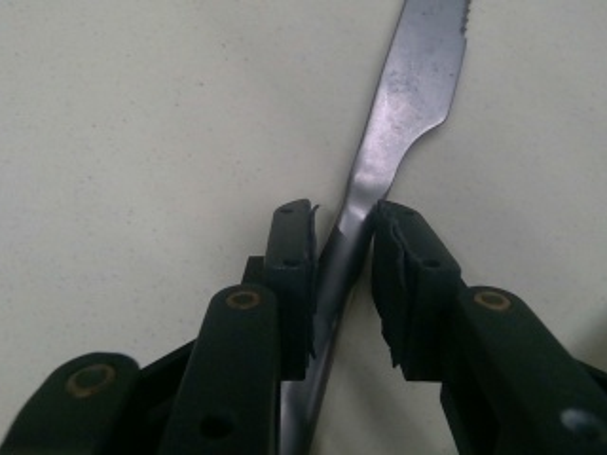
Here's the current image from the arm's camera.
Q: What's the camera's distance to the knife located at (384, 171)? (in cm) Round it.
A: 10 cm
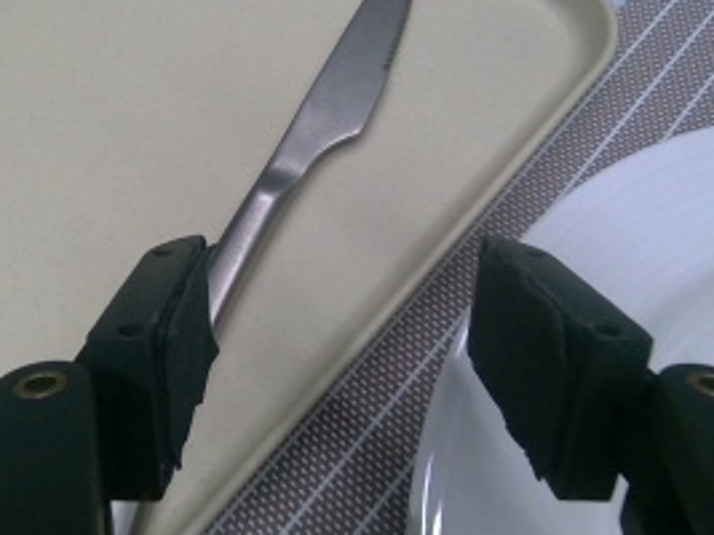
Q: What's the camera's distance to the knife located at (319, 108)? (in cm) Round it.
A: 18 cm
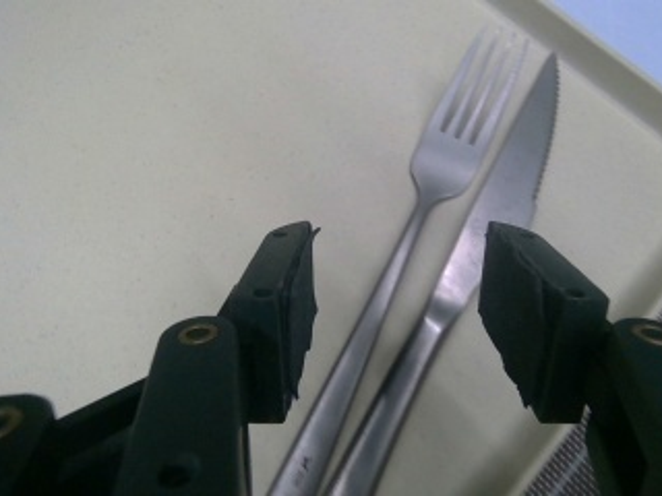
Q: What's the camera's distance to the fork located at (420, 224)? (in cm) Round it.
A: 16 cm
